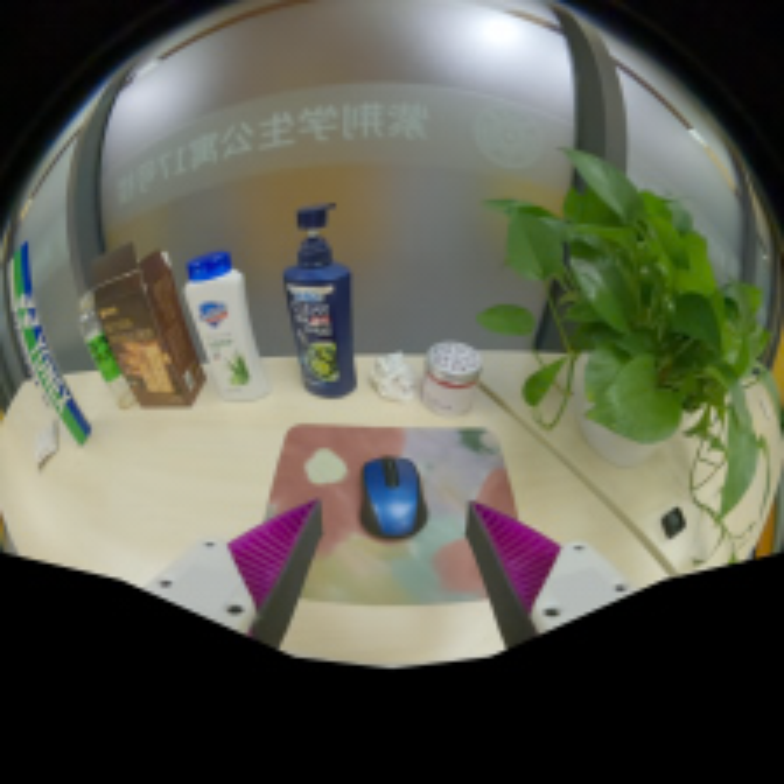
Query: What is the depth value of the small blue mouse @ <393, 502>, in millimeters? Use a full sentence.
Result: The estimated depth of the small blue mouse @ <393, 502> from the camera is 258 millimeters.
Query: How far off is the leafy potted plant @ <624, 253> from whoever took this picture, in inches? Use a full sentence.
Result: Seen from the camera, the leafy potted plant @ <624, 253> lies at a depth of 7.6 inches.
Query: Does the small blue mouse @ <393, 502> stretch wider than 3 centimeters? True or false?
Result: true
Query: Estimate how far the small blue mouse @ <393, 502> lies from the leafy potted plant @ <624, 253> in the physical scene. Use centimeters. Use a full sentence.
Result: The distance separating the leafy potted plant @ <624, 253> and the small blue mouse @ <393, 502> is roughly 31.2 centimeters.
